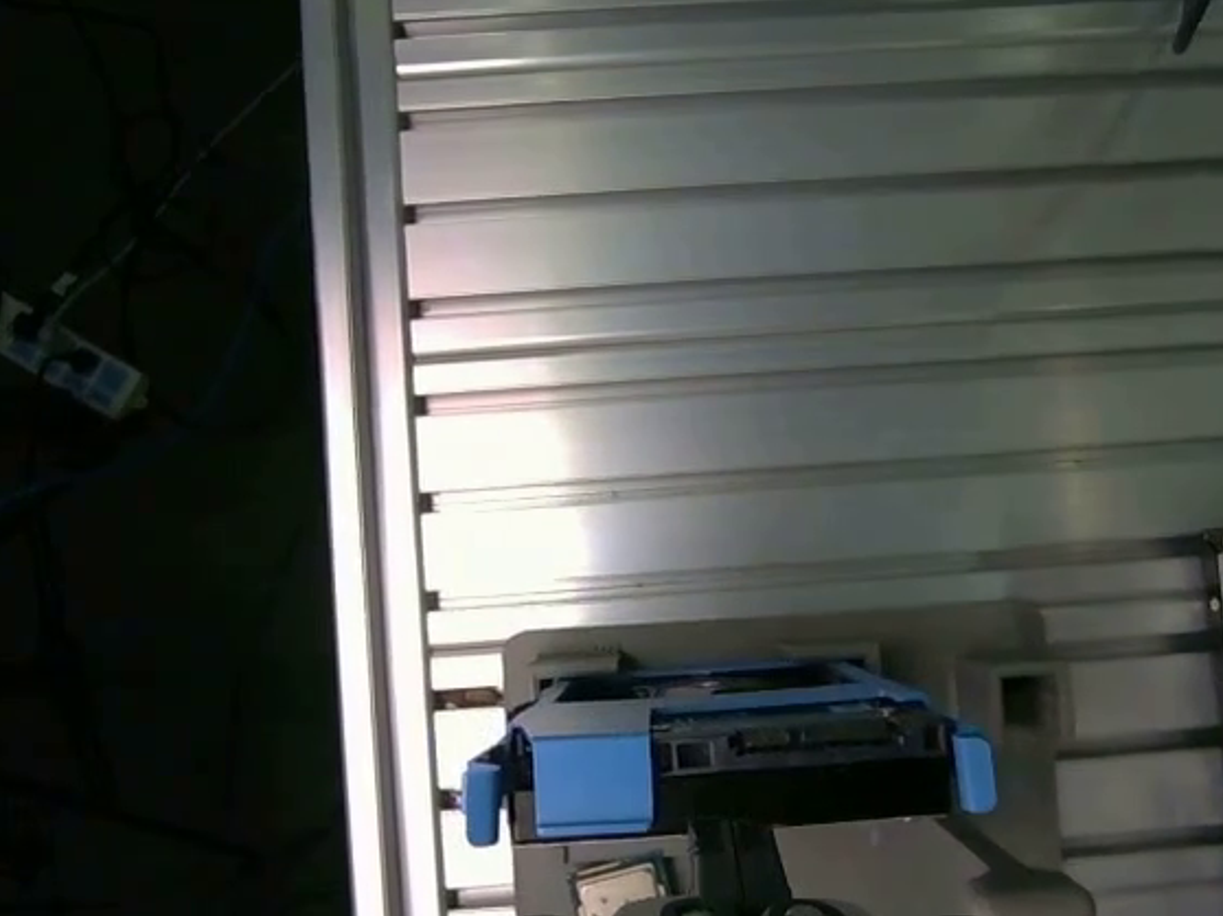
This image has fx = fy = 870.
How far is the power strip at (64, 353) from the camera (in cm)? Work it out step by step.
Real size ≈ 7.2 cm
Opposite edges: (48, 382), (76, 335)
Size in the image = √((76 - 48)² + (382 - 335)²) = 55 px
Distance = focal length × real size / size in the image = 870 × 7.2 / 55 = 113.9 cm
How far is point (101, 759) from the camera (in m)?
1.12
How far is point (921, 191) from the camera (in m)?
0.36
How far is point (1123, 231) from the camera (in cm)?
36.3
